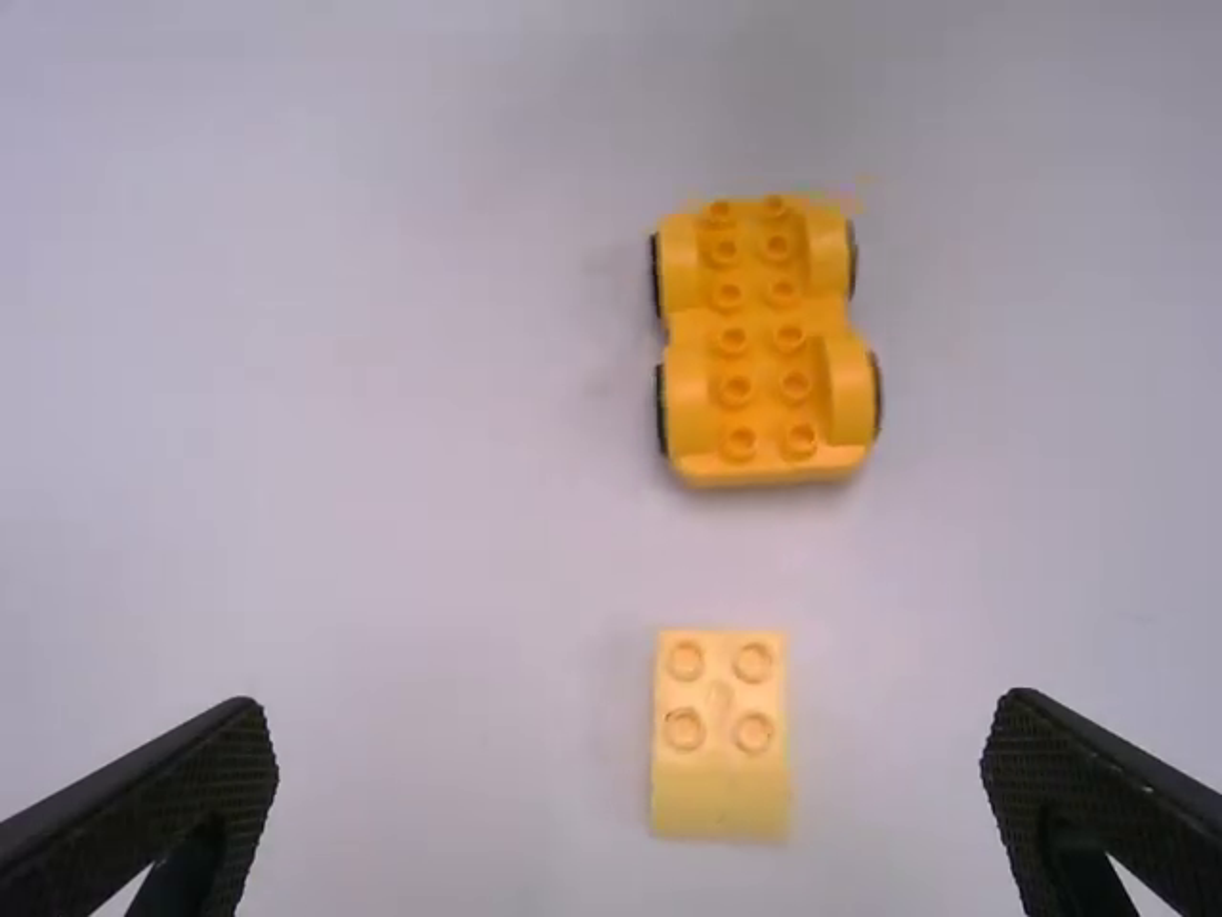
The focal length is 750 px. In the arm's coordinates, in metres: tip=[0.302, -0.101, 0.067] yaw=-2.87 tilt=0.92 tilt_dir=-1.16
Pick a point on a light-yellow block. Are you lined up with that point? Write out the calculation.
Light-yellow block: at (720, 734)
Spot straight below the gripper: (696, 774)
Error right in the image ≈ 0.007 m
Error up in the image ≈ 0.009 m
Image right, in the arm's axes = (cos(yaw), sin(yaw)) = (cos(-2.87), sin(-2.87)) = (-0.963, -0.268)
Image up, in the arm's axes = (-sin(yaw), cos(yaw)) = (0.268, -0.963)
Move = error right · image right + error up · image up = 0.007 · (-0.963, -0.268) + 0.009 · (0.268, -0.963) = (-0.004, -0.011) m
Target = tip + move = (0.302, -0.101) + (-0.004, -0.011) = (0.298, -0.112) m
Length of the move = √((-0.004)² + (-0.011)²) = 0.012 m
Lined up (within 0.02 m)? 0.012 < 0.02, so yes
